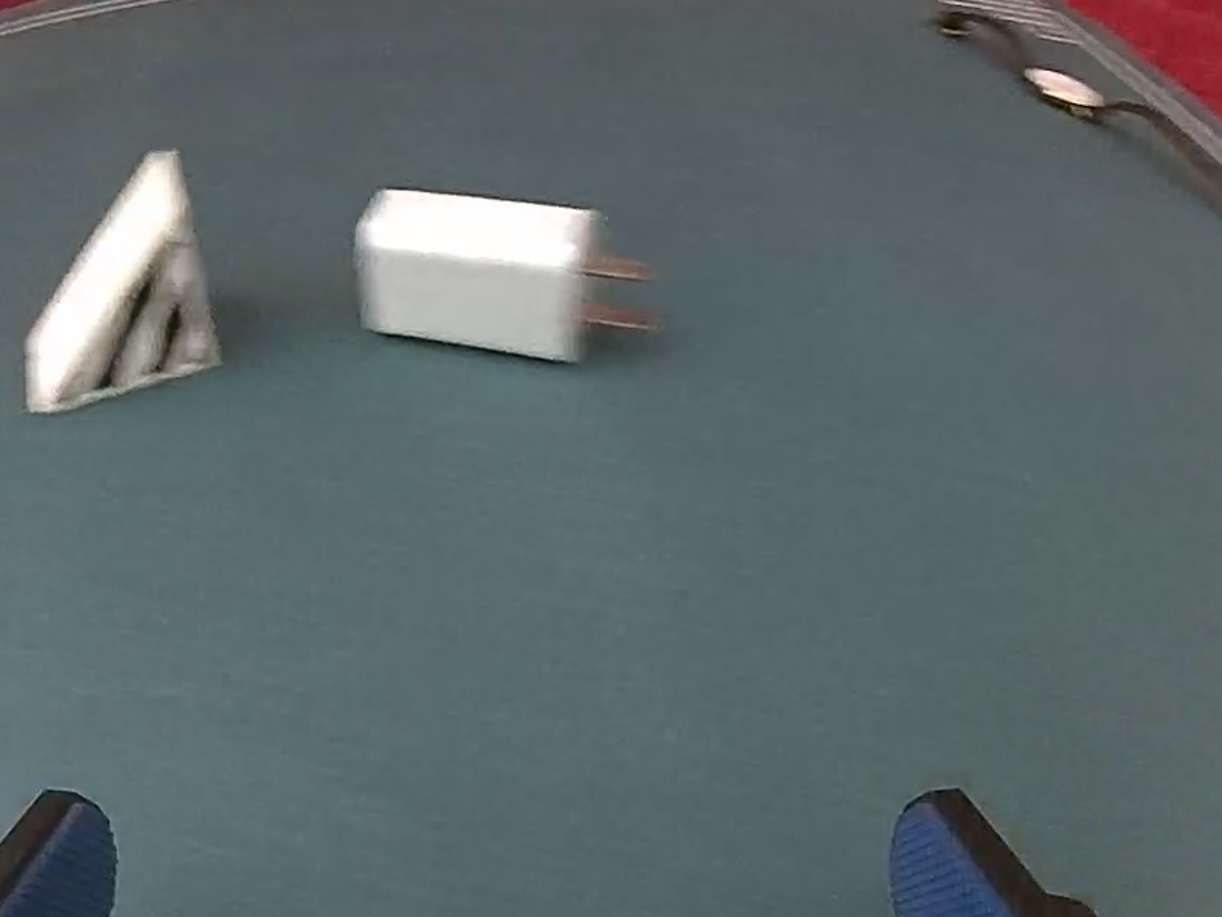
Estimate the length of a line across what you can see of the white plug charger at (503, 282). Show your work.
Real size ≈ 3.2 cm
Endpoints: (496, 353), (512, 200)
Apparent size = √((512 − 496)² + (353 − 200)²) = 154 px
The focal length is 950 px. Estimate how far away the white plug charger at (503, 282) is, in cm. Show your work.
Distance = focal length × real size ÷ apparent size = 950 × 3.2 ÷ 154 = 19.7 cm
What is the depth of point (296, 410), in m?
0.191
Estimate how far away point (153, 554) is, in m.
0.166
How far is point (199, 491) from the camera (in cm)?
17.7
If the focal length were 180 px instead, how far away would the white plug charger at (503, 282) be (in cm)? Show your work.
Distance = focal length × real size ÷ apparent size = 180 × 3.2 ÷ 154 = 3.7 cm
